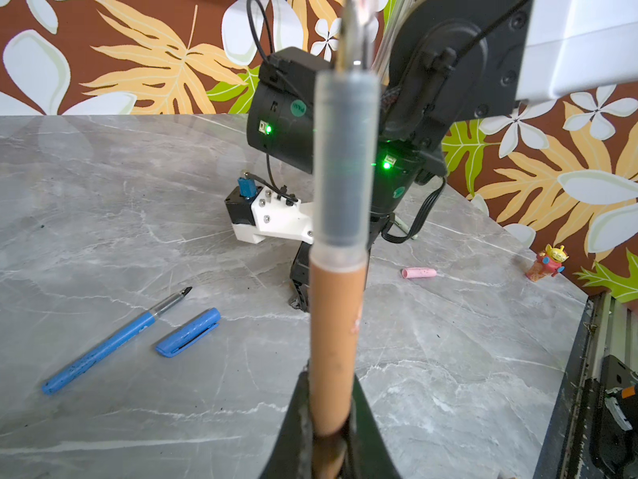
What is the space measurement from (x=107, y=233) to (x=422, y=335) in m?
0.392

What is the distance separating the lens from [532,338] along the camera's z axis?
15.58 inches

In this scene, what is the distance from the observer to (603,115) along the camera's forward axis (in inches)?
18.72

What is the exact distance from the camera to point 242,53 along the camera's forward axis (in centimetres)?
52.9

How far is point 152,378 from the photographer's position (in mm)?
233

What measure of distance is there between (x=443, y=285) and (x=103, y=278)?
436mm

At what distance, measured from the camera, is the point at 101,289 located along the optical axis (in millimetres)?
270

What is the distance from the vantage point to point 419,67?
13.4 cm

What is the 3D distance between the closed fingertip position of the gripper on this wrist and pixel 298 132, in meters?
0.146

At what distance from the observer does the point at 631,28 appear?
113 millimetres

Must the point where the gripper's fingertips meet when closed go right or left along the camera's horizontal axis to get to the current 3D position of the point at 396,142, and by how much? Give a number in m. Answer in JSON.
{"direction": "right", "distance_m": 0.048}

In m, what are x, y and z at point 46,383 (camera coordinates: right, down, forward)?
(-0.209, 0.103, 0.213)

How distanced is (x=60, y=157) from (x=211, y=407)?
0.368 m

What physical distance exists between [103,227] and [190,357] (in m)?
0.182

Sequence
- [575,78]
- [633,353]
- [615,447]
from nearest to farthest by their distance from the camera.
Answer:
[575,78]
[615,447]
[633,353]

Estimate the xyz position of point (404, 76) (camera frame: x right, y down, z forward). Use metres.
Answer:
(0.047, -0.083, 0.144)

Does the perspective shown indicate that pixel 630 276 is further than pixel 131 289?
Yes

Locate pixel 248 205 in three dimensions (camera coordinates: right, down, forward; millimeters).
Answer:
(-65, -30, 252)

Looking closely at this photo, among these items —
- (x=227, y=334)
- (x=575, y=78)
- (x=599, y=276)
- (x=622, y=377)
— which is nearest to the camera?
(x=575, y=78)

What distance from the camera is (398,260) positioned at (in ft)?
1.388

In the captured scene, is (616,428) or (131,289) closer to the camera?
(131,289)

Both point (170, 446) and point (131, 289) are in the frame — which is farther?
point (131, 289)

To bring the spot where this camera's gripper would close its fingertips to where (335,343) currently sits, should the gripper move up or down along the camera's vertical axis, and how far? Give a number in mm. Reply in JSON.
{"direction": "up", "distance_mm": 28}

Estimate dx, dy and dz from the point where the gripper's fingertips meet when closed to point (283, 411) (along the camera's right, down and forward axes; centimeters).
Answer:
(-3.4, 9.4, 14.9)

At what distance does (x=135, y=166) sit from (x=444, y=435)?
1.633ft

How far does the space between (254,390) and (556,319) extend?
49.6cm

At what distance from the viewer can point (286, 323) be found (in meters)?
0.300
